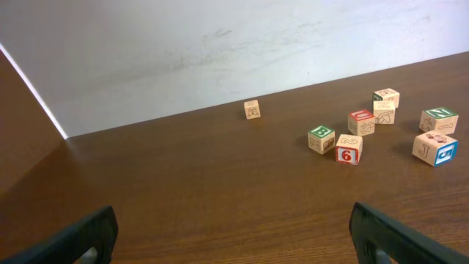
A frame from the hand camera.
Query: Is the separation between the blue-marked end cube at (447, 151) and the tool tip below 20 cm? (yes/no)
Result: no
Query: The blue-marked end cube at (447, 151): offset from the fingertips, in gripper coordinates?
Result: right by 26.6 cm, down by 7.8 cm, forward by 18.4 cm
